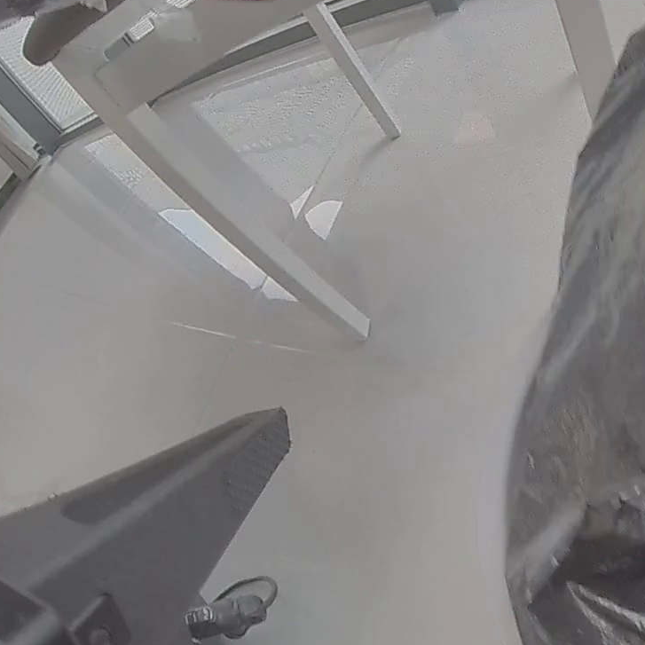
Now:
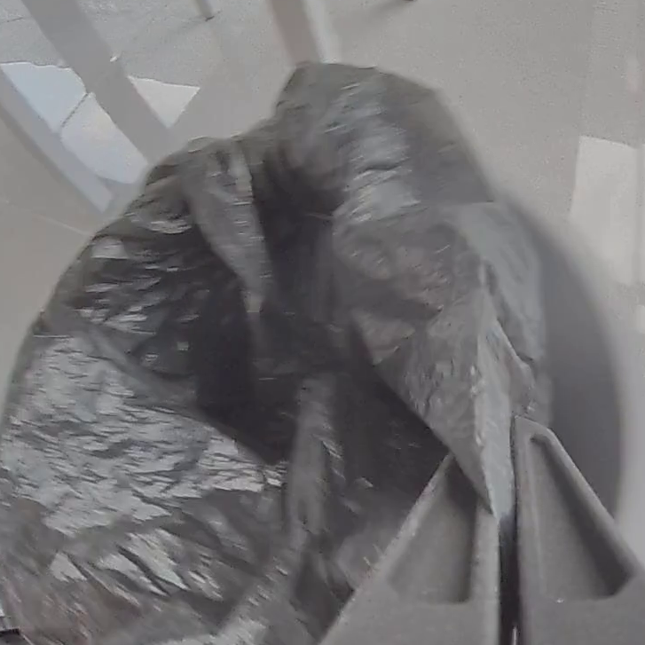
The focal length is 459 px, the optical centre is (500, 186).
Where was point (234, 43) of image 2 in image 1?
[433, 153]
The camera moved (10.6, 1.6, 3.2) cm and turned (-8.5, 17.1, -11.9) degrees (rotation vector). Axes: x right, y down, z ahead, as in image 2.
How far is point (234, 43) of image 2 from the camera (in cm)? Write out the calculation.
Same point in image 1: (433, 153)
Lens distortion: too large to triangulate
Depth ~ 59.2 cm
